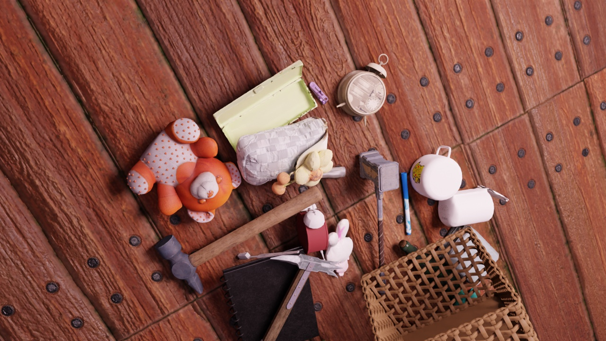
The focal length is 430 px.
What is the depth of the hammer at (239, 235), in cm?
82.2
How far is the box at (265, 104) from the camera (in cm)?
81.5
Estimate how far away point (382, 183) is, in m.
0.892
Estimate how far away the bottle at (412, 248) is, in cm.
96.5
